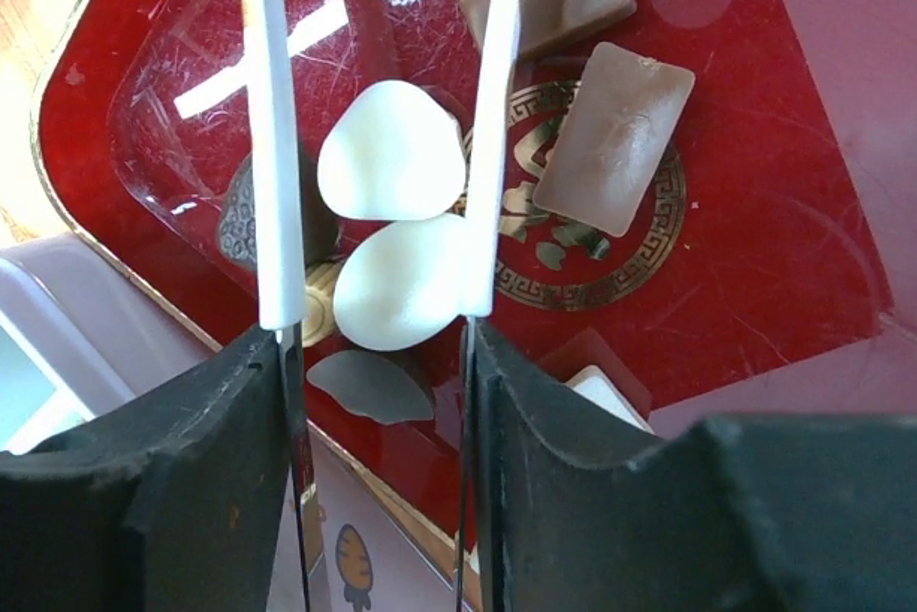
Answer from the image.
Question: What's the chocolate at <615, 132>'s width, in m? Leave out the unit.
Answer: 0.021

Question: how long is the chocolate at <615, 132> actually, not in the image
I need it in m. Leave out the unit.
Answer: 0.035

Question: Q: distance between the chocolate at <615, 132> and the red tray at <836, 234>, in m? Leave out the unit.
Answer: 0.059

